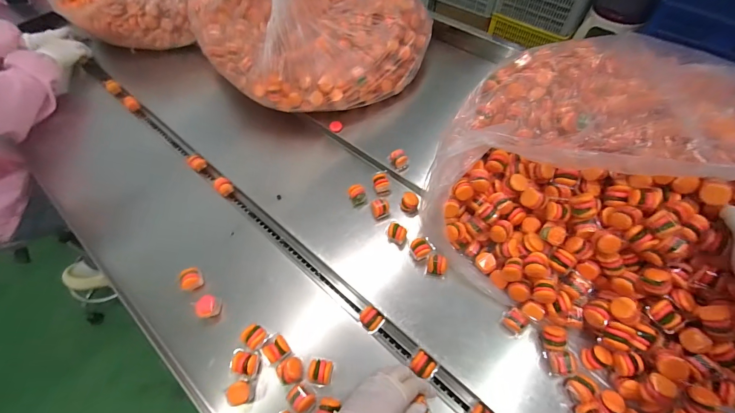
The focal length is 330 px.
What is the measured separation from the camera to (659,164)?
0.430 m

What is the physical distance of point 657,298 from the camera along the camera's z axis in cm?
47.0

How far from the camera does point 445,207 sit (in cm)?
54.0

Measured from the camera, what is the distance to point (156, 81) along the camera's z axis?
3.338 feet

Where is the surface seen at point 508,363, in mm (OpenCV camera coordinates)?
(211, 235, 497)

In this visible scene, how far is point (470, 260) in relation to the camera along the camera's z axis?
0.559m

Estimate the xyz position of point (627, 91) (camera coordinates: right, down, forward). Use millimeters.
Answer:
(395, -175, 504)

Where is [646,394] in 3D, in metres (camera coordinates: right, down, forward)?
(0.357, 0.242, 0.425)

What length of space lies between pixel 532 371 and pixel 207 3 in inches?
36.73

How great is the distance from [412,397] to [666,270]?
0.392 metres

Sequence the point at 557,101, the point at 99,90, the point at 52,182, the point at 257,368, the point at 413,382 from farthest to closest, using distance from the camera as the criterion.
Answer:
the point at 99,90 > the point at 52,182 > the point at 557,101 > the point at 257,368 > the point at 413,382

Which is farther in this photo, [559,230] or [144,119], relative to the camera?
[144,119]

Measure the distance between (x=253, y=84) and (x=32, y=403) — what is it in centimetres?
141.2

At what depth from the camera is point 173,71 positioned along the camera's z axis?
101.7cm

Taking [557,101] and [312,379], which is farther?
[557,101]

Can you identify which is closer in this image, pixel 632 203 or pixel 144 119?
pixel 632 203

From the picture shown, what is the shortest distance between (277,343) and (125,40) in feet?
3.029

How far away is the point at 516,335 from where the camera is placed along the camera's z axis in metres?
0.516

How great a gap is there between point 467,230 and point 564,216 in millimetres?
143

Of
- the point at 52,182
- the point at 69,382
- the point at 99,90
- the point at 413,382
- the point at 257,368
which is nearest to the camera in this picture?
the point at 413,382

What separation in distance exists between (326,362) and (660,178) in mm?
552

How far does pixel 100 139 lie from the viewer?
0.777m

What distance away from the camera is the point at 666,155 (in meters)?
0.427
